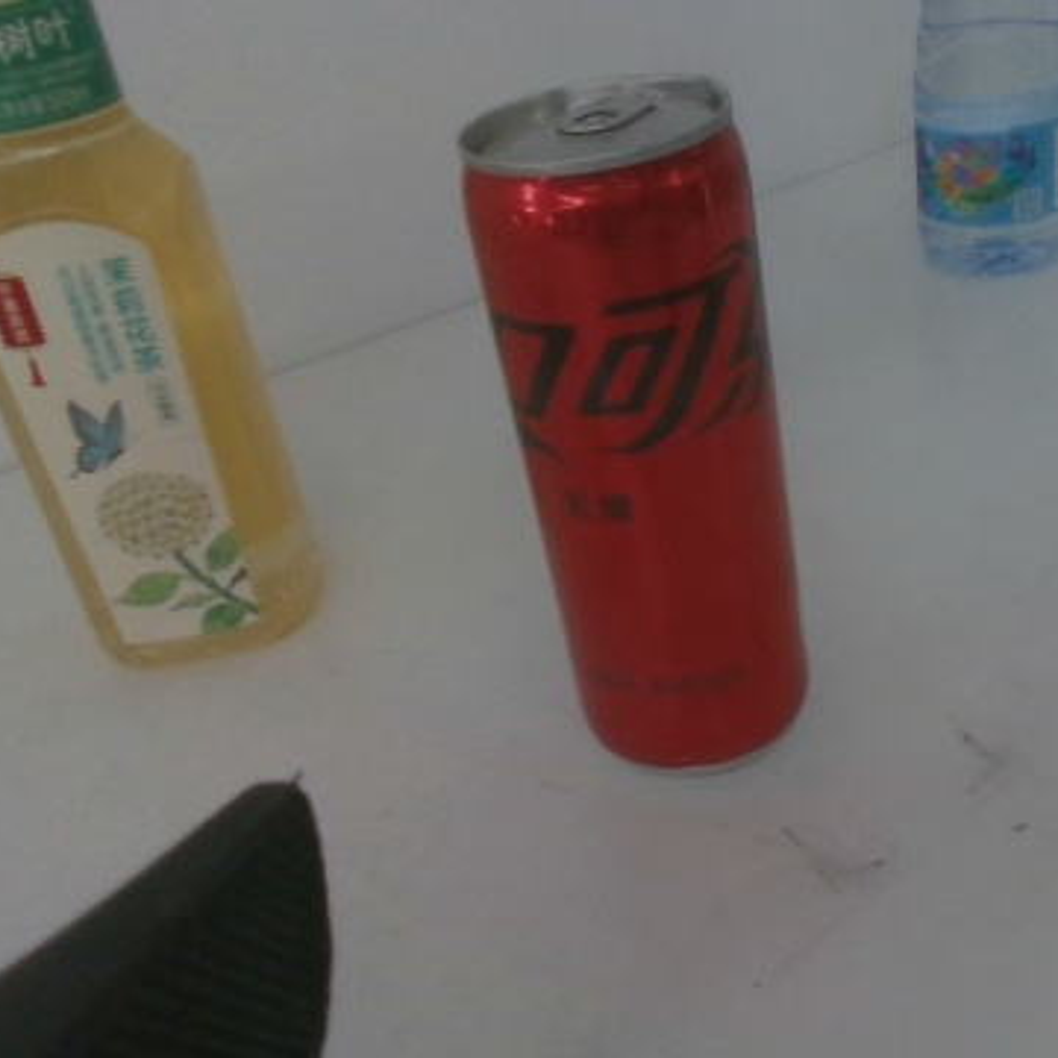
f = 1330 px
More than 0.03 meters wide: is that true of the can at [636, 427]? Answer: yes
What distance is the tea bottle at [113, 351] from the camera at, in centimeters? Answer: about 32.3 centimeters
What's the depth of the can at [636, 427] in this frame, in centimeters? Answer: about 25.5 centimeters
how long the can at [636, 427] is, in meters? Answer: about 0.148 meters
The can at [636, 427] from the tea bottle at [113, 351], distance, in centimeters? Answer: about 14.8 centimeters
